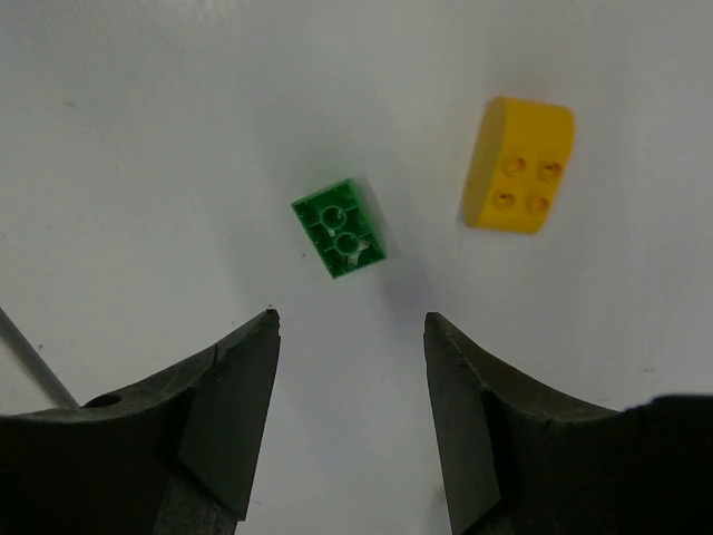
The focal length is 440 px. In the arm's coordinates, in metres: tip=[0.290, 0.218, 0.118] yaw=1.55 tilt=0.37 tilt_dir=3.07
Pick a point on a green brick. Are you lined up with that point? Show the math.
Green brick: at (340, 227)
Going straight down, the gripper lands at: (353, 221)
Error right in the picture: about -0.006 m
Error up in the picture: about -0.001 m
Picture right, in the arm's axes = (cos(yaw), sin(yaw)) = (cos(1.55), sin(1.55)) = (0.021, 1.000)
Picture up, in the arm's axes = (-sin(yaw), cos(yaw)) = (-1.000, 0.021)
Move = error right * picture right + error up * picture up = -0.006 * (0.021, 1.000) + (-0.001) * (-1.000, 0.021) = (0.001, -0.006) m
Target = tip + move = (0.290, 0.218) + (0.001, -0.006) = (0.291, 0.212) m
Length of the move = sqrt(0.001^2 + (-0.006)^2) = 0.006 m
Lined up (within 0.02 m)? 0.006 < 0.02, so yes
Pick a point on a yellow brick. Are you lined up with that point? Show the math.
Yellow brick: at (520, 165)
Going straight down, the gripper lands at: (353, 221)
Error right in the picture: about 0.074 m
Error up in the picture: about 0.035 m
Picture right, in the arm's axes = (cos(yaw), sin(yaw)) = (cos(1.55), sin(1.55)) = (0.021, 1.000)
Picture up, in the arm's axes = (-sin(yaw), cos(yaw)) = (-1.000, 0.021)
Move = error right * picture right + error up * picture up = 0.074 * (0.021, 1.000) + 0.035 * (-1.000, 0.021) = (-0.033, 0.075) m
Target = tip + move = (0.290, 0.218) + (-0.033, 0.075) = (0.257, 0.293) m
Length of the move = sqrt((-0.033)^2 + 0.075^2) = 0.082 m
Lined up (within 0.02 m)? 0.082 >= 0.02, so no
